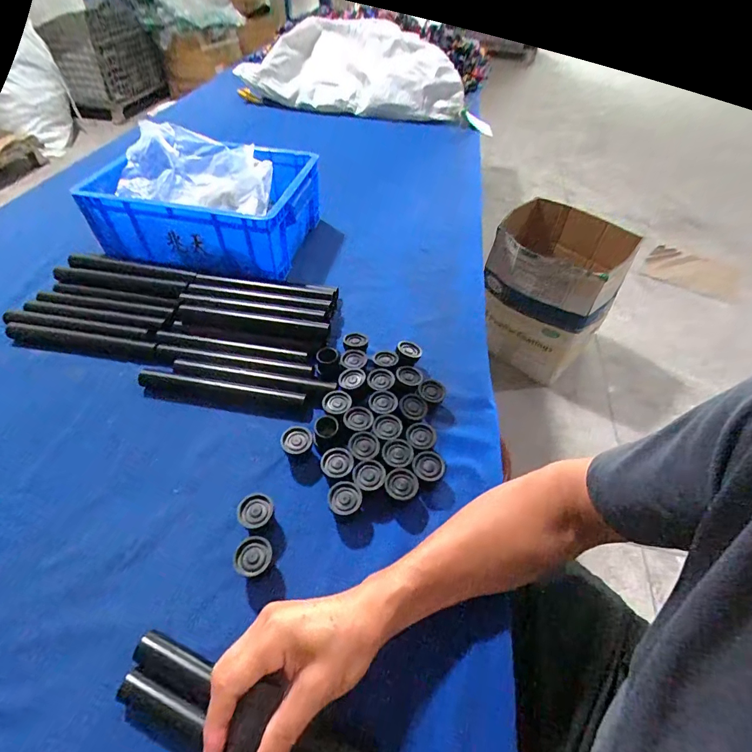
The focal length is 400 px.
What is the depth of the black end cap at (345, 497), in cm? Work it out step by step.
Opposite edges: (345, 481), (345, 516)
Physical size: about 3.8 cm
Size in the image = 516 - 481 = 35 px
Distance = focal length * physical size / size in the image = 400 * 3.8 / 35 = 43.4 cm
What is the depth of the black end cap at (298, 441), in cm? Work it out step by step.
Opposite edges: (280, 441), (313, 441)
Physical size: about 3.9 cm
Size in the image = 313 - 280 = 33 px
Distance = focal length * physical size / size in the image = 400 * 3.9 / 33 = 47.3 cm
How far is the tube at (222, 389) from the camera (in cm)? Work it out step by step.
Opposite edges: (138, 378), (304, 405)
Physical size: about 22.0 cm
Size in the image = sqrt((304 - 138)^2 + (405 - 378)^2) = 168 px
Distance = focal length * physical size / size in the image = 400 * 22.0 / 168 = 52.4 cm
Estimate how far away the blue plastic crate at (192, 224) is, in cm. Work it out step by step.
Opposite edges: (70, 191), (318, 223)
Physical size: about 44.9 cm
Size in the image = sqrt((318 - 70)^2 + (223 - 191)^2) = 250 px
Distance = focal length * physical size / size in the image = 400 * 44.9 / 250 = 71.8 cm
